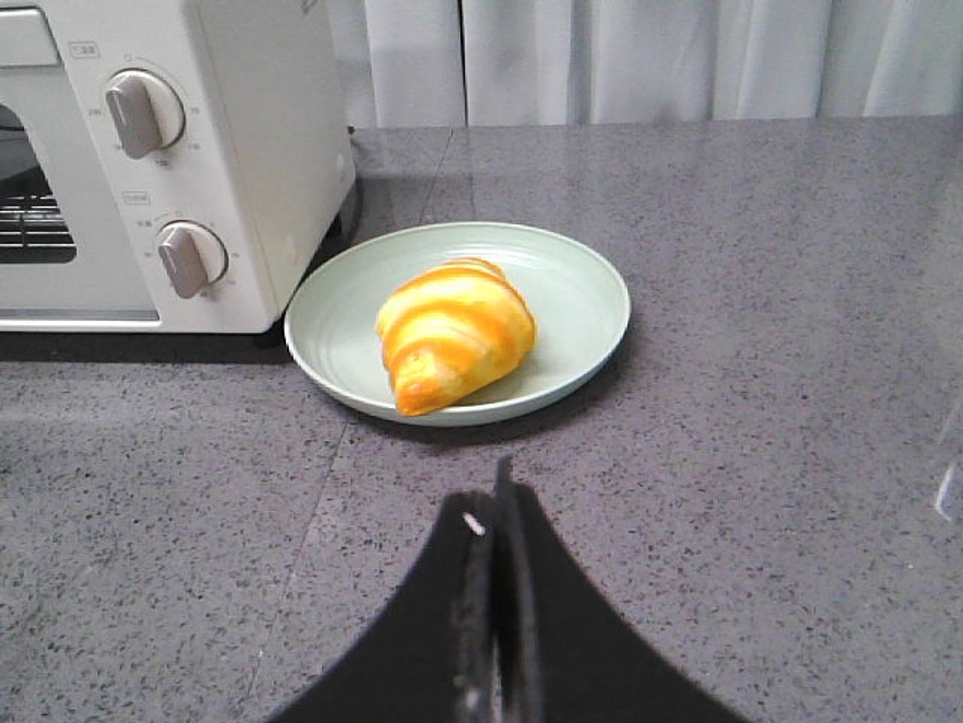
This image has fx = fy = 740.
With respect to the fingers, the bread at 453,336 is located on the left.
The distance from the fingertips to the plate at 580,288 is 34.9 centimeters.
Along the gripper's pointing direction, the bread at 453,336 lies ahead of the fingertips by 23.0 centimeters.
